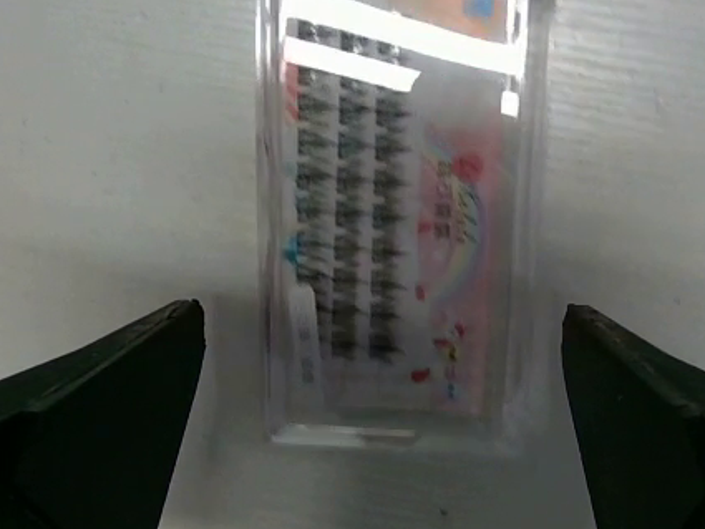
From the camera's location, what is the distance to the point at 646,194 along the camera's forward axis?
0.480ft

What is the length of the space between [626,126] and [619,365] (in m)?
0.06

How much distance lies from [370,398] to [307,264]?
0.04m

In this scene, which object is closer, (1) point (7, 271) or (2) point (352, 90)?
(2) point (352, 90)

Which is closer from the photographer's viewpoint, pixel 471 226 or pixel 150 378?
pixel 150 378

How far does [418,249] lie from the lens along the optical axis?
0.16 m

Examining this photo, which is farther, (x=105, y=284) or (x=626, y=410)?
(x=105, y=284)

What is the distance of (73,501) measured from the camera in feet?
0.32

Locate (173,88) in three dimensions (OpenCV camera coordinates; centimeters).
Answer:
(-4.2, -4.1, 15.5)

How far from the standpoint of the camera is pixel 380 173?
0.502 ft

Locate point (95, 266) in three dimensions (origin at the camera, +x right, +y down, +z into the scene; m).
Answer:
(-0.064, 0.000, 0.167)

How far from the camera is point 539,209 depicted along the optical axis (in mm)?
150

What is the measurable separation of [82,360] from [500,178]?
0.312ft

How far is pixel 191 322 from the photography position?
0.15 meters

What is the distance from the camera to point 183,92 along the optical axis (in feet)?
0.51

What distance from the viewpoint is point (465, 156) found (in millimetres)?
150

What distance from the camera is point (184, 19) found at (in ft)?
0.50

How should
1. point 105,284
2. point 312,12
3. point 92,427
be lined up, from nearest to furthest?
point 92,427 < point 312,12 < point 105,284

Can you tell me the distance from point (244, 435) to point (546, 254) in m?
0.09

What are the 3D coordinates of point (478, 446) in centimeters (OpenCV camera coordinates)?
(3.2, 4.6, 16.5)

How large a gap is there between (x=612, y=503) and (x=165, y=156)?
122 millimetres

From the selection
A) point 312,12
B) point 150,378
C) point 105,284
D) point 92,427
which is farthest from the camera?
point 105,284

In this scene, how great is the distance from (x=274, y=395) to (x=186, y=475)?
0.03 metres
